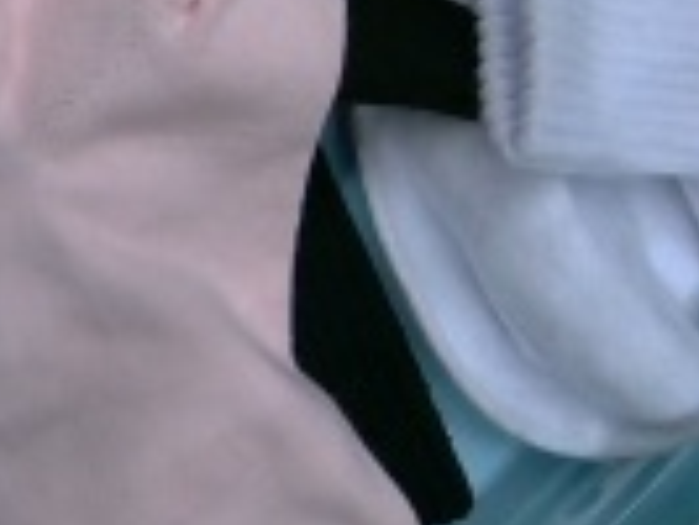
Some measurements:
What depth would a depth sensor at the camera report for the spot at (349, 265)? 20.0 centimetres
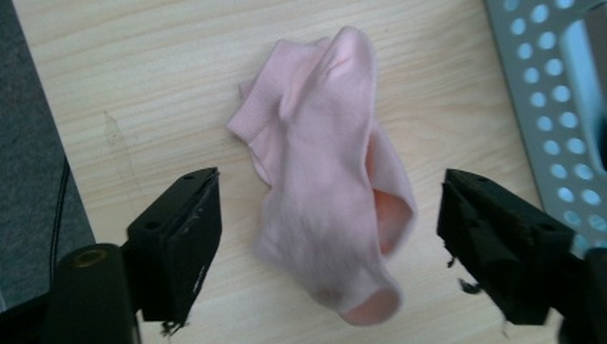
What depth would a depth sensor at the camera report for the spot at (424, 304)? 20.6 centimetres
